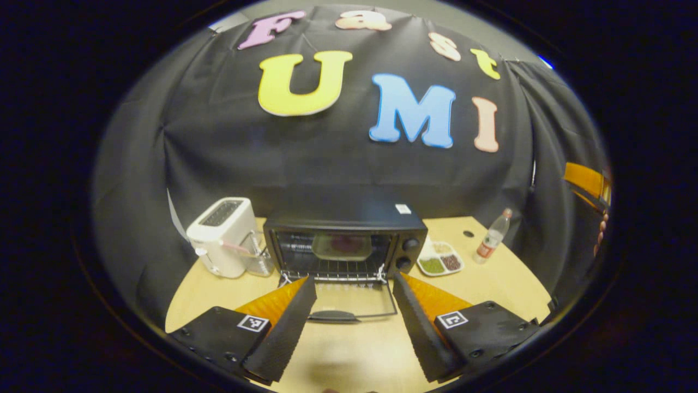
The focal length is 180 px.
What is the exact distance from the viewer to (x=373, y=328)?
0.270 m

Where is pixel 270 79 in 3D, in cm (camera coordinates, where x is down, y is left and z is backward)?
(-48.7, 27.8, -42.6)

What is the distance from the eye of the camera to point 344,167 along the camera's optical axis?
60.4 cm

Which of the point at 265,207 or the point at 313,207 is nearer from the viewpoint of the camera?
the point at 313,207

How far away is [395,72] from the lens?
46.5cm

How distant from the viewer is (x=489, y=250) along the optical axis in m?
0.395

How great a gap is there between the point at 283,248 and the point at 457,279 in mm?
486

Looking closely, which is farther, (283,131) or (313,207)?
(283,131)

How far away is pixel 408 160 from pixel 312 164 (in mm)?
350

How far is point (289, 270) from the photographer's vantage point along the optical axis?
39.1cm

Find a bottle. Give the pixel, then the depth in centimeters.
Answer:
(491, 242), 39.2 centimeters

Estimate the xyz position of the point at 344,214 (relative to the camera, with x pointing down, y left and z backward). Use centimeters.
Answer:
(3.5, 1.0, -37.0)

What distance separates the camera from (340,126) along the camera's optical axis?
21.30 inches

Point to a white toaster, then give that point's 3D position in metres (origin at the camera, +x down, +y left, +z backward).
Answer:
[222,236], at (0.096, 0.296, -0.322)

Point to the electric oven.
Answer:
[343,240]

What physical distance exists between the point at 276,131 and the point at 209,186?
412mm

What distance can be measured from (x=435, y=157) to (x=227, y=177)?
0.828m

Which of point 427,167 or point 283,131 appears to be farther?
point 427,167

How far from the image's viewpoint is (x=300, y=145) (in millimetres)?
552

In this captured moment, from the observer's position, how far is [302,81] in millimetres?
459
